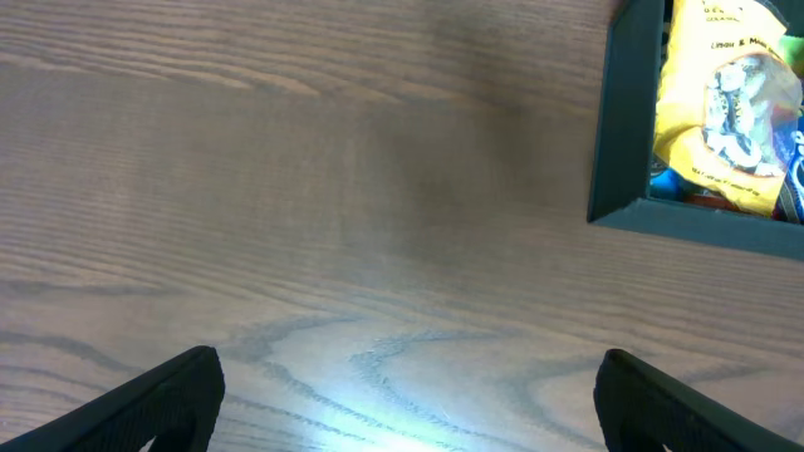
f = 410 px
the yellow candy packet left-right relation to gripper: right
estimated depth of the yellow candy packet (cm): 26.1
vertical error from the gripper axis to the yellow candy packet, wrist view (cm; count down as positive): -3.8
